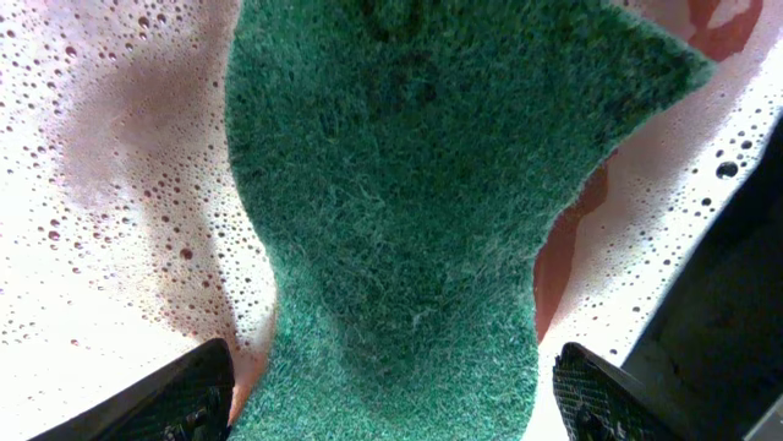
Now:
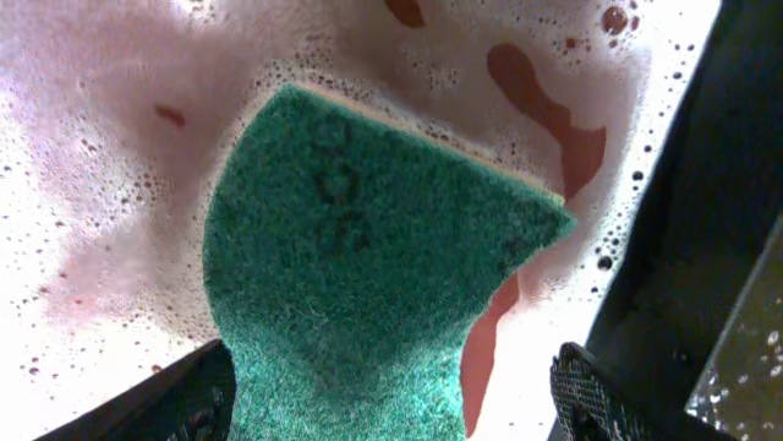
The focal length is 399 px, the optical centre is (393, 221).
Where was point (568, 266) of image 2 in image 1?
[674, 169]
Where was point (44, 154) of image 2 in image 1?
out of view
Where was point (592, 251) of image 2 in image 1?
[712, 154]
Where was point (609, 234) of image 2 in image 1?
[739, 135]
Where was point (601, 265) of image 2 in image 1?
[721, 171]
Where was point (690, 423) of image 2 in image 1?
on the gripper
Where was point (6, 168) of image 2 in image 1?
out of view
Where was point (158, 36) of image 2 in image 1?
out of view
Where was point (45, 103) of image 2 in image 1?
out of view
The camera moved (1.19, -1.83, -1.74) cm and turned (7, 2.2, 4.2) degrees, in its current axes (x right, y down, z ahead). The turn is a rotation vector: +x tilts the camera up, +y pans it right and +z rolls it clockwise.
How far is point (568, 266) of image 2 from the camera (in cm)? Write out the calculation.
Same point in image 1: (674, 169)
Lens distortion: small
With the camera's turn undone = (674, 169) rotated by (-7, -2.2, -4.2) degrees = (646, 200)
Shift in x = 646 - 568 = 78 px
Pixels from centre = 646 - 393 = 253 px
Depth = (focal length · move right - pixels from centre · move ahead) / shift = (399 · 1.19 - 253 · (-1.74)) / 78 = (474.81 - (-440.22)) / 78 = 915.03 / 78 = 11.7 cm
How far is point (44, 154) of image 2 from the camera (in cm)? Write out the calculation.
Same point in image 1: out of view, so can't triangulate
Depth ≈ 8.4 cm
